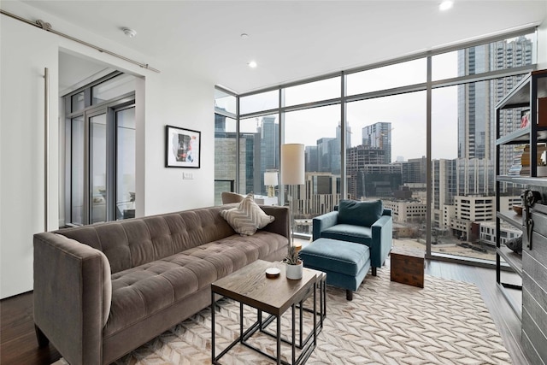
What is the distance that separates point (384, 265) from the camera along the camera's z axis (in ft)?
10.0

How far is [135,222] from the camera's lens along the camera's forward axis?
2.07 metres

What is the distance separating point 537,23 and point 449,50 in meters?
0.78

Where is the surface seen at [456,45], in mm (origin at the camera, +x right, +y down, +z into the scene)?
(2370, -1767, 3119)

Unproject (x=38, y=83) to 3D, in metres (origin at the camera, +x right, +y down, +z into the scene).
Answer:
(-2.39, -1.01, 2.46)

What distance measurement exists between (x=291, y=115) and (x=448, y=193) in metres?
2.82

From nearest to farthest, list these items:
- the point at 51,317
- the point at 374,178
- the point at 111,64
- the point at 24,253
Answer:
1. the point at 51,317
2. the point at 24,253
3. the point at 111,64
4. the point at 374,178

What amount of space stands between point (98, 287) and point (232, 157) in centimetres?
407

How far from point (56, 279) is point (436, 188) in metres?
4.00

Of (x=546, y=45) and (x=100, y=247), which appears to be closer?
(x=100, y=247)

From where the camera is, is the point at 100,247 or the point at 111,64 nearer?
the point at 100,247

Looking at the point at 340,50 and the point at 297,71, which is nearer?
the point at 340,50

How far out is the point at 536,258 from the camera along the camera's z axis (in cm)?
151

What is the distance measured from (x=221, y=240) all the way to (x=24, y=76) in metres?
2.53

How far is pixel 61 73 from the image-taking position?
393 centimetres

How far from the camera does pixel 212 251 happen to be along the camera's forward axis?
2191 millimetres

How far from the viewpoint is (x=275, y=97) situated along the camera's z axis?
473 cm

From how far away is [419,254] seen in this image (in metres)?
2.57

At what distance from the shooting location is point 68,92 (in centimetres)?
455

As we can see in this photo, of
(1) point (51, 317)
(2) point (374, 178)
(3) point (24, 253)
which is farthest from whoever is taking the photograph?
(2) point (374, 178)

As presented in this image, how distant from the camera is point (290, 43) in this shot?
3.09 meters

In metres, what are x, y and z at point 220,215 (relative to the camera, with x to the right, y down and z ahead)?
(-0.62, 0.39, 2.83)

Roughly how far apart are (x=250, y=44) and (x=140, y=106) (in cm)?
177
